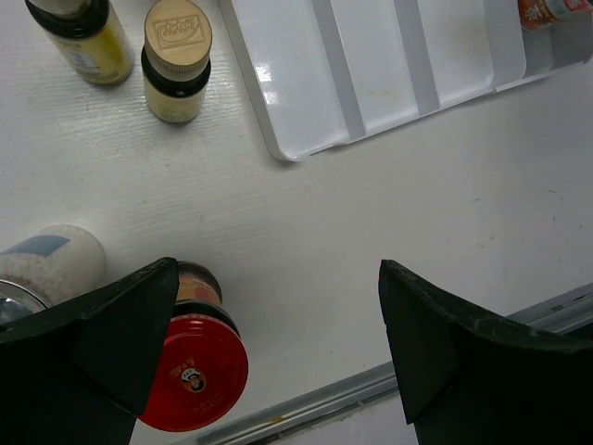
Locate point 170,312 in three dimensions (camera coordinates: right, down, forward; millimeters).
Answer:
(-47, 34, 141)

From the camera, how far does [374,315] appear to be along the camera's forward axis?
38.7cm

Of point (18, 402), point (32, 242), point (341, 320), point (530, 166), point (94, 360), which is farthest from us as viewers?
point (530, 166)

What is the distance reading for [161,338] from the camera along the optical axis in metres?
0.132

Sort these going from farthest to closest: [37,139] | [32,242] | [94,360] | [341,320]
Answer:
1. [341,320]
2. [37,139]
3. [32,242]
4. [94,360]

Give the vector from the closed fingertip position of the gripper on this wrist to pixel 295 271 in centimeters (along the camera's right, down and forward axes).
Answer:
(1.1, 2.7, 20.1)

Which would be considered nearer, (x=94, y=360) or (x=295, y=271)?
(x=94, y=360)

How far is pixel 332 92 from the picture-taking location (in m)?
0.331

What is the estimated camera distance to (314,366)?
374mm

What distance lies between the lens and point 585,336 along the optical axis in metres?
0.498

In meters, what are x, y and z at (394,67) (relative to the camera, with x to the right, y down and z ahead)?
(0.100, -0.152, 0.346)

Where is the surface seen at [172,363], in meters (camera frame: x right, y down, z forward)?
(-0.061, 0.072, 0.190)

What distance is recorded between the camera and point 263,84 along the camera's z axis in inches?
12.26

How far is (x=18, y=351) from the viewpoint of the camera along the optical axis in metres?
0.064

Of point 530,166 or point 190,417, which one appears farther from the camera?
point 530,166

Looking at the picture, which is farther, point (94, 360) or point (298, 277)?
point (298, 277)

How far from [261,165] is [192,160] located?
6.0cm

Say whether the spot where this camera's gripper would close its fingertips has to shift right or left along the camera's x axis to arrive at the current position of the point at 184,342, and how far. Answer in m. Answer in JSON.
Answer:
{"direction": "left", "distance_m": 0.049}

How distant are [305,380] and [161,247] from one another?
0.653 feet

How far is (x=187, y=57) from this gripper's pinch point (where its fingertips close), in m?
0.097

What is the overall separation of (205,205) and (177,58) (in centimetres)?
17.2

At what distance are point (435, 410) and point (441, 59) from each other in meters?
0.363

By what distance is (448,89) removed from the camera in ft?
1.209

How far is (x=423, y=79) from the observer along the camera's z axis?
0.351 meters

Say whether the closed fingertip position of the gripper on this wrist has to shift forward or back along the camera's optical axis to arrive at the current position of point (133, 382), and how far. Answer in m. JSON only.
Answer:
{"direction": "back", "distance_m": 0.040}

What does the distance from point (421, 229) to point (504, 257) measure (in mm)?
129

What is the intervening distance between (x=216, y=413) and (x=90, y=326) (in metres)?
0.142
